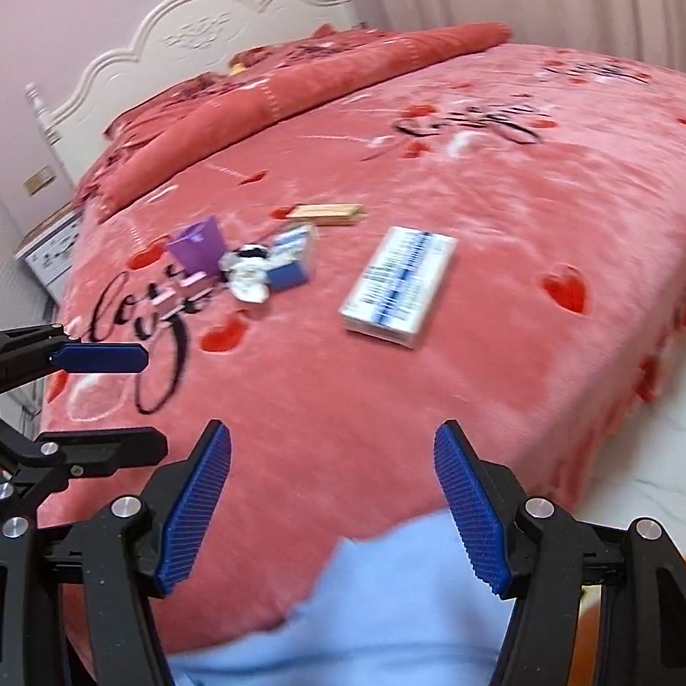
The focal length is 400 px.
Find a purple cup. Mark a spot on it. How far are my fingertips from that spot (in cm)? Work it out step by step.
Where the fingertips would meet: at (330, 439), depth: about 12.9 cm
Purple cup: at (197, 245), depth: about 41.9 cm
Forward = object depth - fingertip depth = 41.9 - 12.9 = 29.0 cm
Right of the fingertips: about -14.3 cm
Down from the fingertips: about -12.7 cm
Distance = sqrt(forward^2 + right^2 + down^2) = sqrt(29.0^2 + (-14.3)^2 + (-12.7)^2) = 34.7 cm
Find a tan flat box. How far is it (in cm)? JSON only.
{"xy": [326, 213], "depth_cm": 43.7}
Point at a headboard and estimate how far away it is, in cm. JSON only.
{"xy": [199, 42], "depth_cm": 165.7}
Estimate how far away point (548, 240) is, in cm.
32.4
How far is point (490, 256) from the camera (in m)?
0.329
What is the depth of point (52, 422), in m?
0.344
